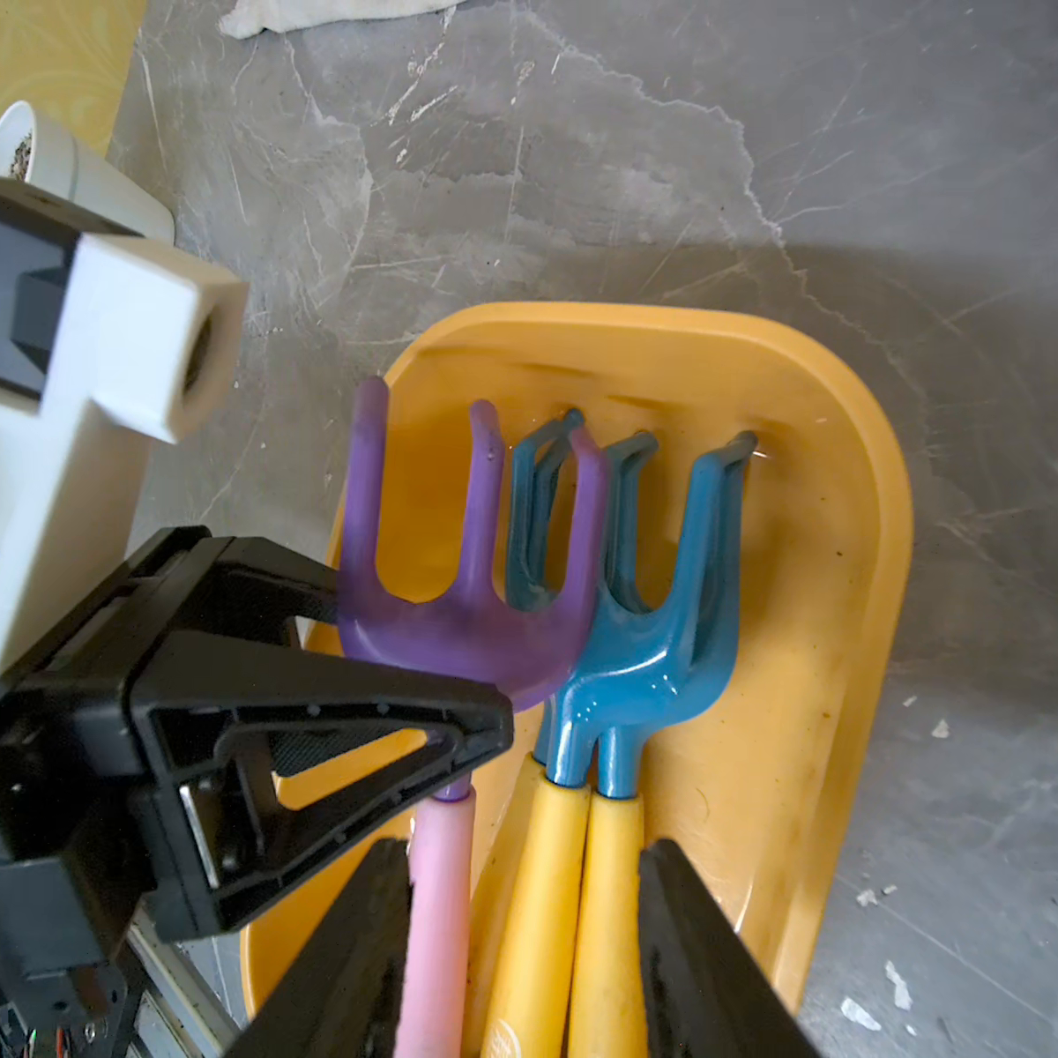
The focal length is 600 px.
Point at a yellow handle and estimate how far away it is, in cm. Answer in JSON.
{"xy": [532, 964], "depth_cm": 17.7}
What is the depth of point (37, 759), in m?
0.111
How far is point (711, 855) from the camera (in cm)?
19.1
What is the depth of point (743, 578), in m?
0.196
